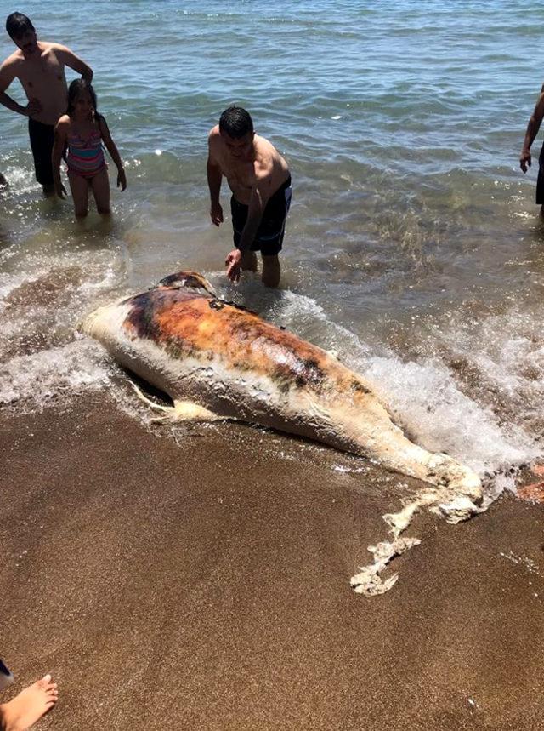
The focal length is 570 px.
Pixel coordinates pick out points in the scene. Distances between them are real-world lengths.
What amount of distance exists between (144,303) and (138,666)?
96.4 inches

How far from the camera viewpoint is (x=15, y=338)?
4.57 meters

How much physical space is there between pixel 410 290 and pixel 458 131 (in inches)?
204

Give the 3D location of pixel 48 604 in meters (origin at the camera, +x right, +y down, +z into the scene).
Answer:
(-1.02, 1.09, 2.60)

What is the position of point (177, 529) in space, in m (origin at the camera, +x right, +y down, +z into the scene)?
(-0.50, 0.87, 3.00)

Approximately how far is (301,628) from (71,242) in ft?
16.6

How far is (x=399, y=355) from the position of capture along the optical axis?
4.45m

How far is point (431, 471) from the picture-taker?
319 centimetres

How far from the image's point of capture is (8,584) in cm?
269

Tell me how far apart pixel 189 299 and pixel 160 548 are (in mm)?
1785

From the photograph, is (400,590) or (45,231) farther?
(45,231)

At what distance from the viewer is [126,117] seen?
1025 cm

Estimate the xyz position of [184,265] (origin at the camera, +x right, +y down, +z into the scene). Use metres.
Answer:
(-0.89, -1.02, 5.82)

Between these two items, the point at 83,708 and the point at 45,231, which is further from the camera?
the point at 45,231

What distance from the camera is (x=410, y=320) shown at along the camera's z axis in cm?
491

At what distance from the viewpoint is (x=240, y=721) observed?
2205 mm

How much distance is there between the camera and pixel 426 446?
3.46m

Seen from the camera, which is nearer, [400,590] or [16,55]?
[400,590]

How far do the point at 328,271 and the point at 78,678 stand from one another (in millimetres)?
4315

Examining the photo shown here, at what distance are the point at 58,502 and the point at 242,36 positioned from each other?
1676 centimetres

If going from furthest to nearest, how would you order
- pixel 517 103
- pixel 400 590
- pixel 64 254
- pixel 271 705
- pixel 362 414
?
pixel 517 103
pixel 64 254
pixel 362 414
pixel 400 590
pixel 271 705

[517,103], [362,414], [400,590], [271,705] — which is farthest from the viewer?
[517,103]

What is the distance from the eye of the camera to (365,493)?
317 cm
